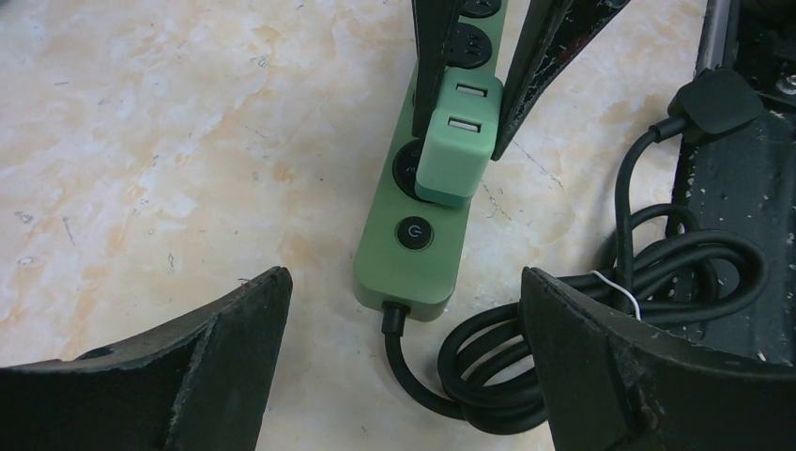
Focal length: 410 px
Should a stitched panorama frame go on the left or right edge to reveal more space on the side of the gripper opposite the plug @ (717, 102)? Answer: Left.
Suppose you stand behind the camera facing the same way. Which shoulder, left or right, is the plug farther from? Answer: Left.
